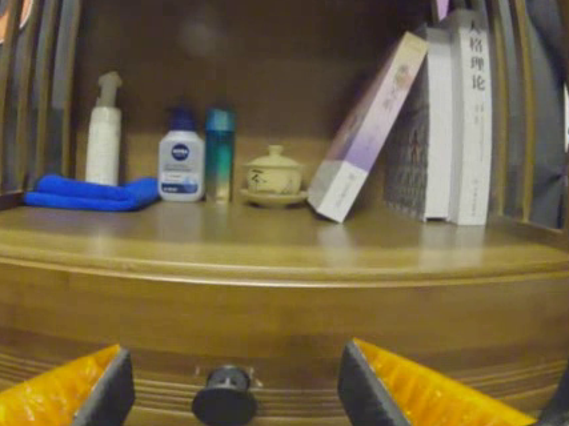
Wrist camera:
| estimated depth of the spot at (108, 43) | 59.8 centimeters |
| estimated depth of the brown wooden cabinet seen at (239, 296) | 25.2 centimeters |
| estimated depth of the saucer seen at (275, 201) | 55.5 centimeters |
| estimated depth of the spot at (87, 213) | 43.9 centimeters |
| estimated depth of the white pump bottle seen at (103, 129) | 57.0 centimeters |
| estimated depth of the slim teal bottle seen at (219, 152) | 60.9 centimeters |
